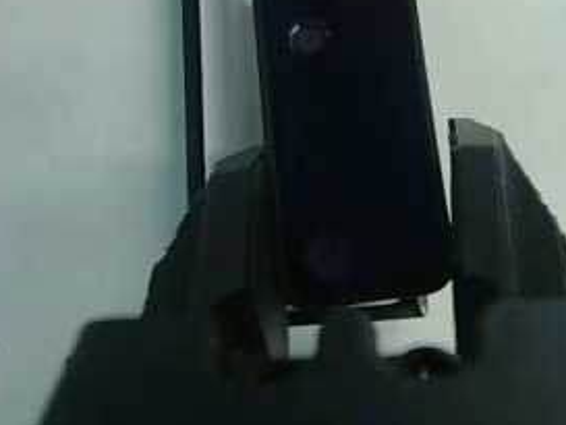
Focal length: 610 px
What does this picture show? A dark gripper has its two jaws on either side of a dark, flat, rounded-corner object above a pale surface.
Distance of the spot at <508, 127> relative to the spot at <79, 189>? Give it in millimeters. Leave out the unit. 111
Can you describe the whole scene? The view looks past a dark gripper at the bottom, with its jaws on either side of a long, dark, flat object with rounded corners. A thin dark strip runs up from near the left jaw to the top of the picture. The background is a plain, pale surface, and the closest part of the gripper is blurry.
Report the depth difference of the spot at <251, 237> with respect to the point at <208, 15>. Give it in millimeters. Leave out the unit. -60
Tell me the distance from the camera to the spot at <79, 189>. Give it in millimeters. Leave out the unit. 165
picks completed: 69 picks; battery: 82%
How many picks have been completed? 69 picks
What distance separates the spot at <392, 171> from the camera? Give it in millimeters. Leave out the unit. 102
